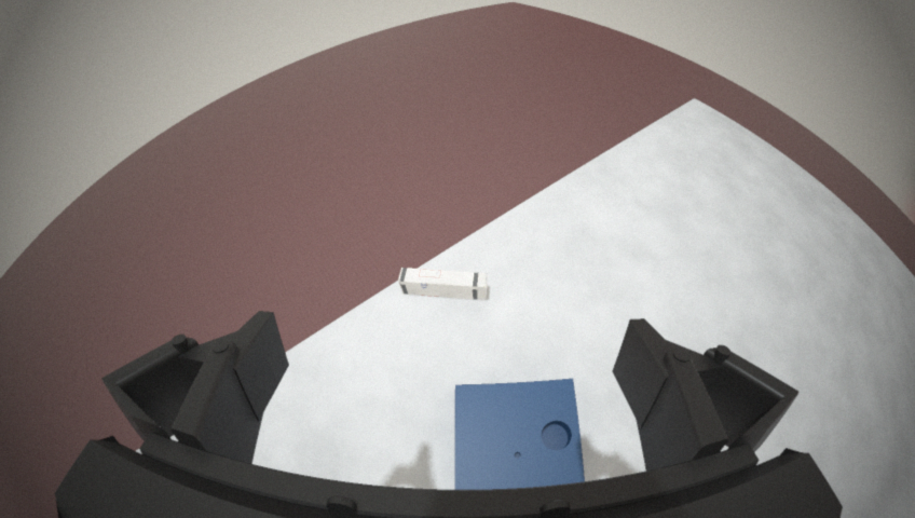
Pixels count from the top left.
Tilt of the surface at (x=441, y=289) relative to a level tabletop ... 89 deg
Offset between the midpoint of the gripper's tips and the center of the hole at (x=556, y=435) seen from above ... 6.1 cm
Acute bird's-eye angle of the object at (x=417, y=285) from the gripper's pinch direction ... 7 deg
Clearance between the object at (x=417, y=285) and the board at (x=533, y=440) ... 8.2 cm
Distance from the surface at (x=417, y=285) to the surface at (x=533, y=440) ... 16.1 cm
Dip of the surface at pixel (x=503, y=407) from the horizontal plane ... 0 deg
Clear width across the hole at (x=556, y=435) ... 2.2 cm
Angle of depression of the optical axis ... 52 deg
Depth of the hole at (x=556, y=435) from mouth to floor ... 1.3 cm
